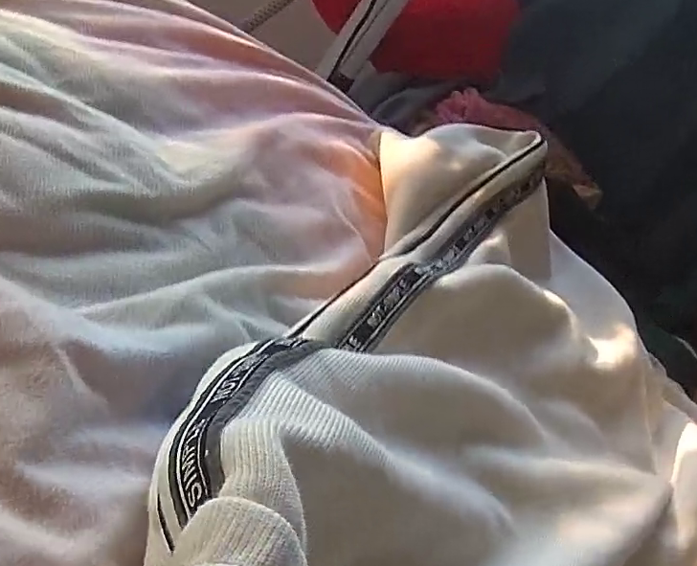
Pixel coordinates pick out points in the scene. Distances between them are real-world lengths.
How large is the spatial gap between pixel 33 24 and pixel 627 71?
4.590 ft

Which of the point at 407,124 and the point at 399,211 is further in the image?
the point at 407,124

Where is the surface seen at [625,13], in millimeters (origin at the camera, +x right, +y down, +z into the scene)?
(614, -614, 1402)

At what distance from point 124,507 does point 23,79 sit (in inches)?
9.47

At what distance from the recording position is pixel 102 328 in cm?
22.9

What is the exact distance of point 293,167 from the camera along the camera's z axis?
42.6 centimetres

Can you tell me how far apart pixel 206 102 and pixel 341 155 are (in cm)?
10.6

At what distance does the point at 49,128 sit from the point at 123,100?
0.07 m

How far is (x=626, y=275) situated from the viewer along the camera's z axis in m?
1.18

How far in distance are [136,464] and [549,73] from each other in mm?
1464

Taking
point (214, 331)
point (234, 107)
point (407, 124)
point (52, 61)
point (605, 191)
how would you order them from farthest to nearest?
1. point (605, 191)
2. point (407, 124)
3. point (234, 107)
4. point (52, 61)
5. point (214, 331)

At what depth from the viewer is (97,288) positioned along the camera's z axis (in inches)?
9.95

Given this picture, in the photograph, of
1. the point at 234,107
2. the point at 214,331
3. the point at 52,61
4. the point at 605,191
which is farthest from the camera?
the point at 605,191

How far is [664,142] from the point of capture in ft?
5.05

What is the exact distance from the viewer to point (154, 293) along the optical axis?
10.22 inches

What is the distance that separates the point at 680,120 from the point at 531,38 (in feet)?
1.32

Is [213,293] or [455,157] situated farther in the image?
[455,157]

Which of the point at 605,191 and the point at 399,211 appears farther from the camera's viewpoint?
the point at 605,191

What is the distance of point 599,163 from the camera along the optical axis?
5.188ft

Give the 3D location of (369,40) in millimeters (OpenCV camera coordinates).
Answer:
(48, -433, 1214)

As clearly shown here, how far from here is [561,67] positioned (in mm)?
1463

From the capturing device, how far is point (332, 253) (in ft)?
1.29

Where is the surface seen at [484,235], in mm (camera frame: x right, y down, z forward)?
(86, -32, 447)
